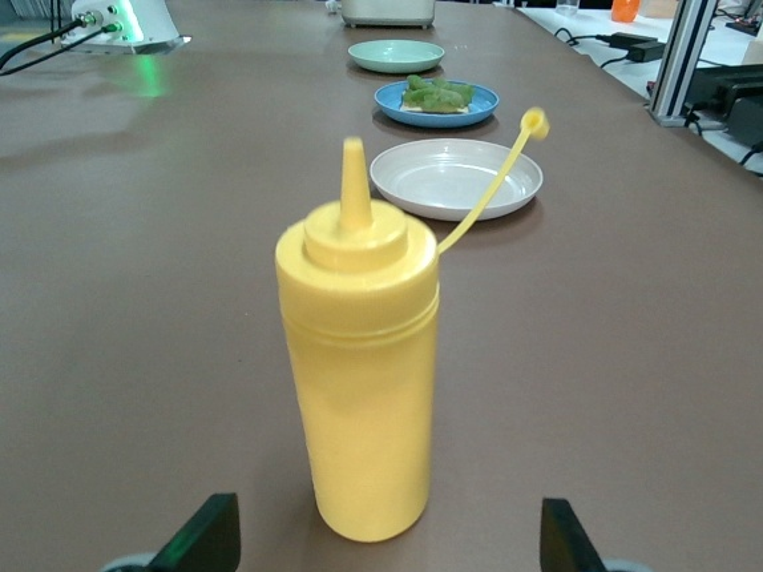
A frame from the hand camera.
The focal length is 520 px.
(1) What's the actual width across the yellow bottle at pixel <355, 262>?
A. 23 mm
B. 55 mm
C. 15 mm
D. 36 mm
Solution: B. 55 mm
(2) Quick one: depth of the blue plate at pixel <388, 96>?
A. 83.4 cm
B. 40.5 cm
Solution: A. 83.4 cm
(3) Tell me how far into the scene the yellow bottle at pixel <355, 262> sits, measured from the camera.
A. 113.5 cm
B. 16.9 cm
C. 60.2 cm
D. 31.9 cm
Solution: B. 16.9 cm
